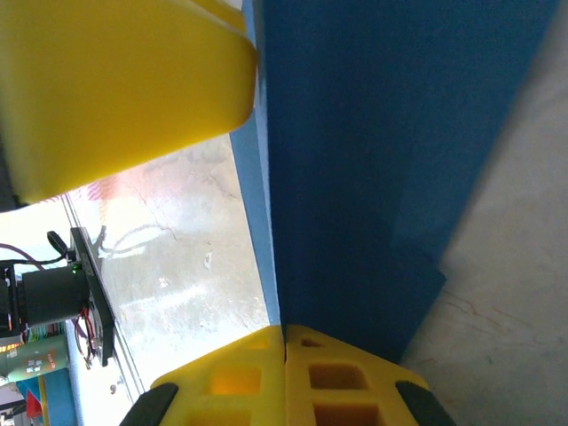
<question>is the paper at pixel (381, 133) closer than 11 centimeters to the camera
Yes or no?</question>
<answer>Yes</answer>
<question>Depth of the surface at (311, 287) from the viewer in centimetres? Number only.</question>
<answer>9.6</answer>
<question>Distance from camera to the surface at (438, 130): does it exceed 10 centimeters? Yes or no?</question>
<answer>No</answer>
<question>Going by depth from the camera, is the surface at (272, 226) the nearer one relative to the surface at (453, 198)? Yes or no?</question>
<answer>No</answer>
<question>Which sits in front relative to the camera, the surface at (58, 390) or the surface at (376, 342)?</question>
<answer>surface at (376, 342)</answer>
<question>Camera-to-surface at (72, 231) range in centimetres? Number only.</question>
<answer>45.9</answer>
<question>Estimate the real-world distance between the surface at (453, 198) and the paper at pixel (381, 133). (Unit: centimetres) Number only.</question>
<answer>2.0</answer>
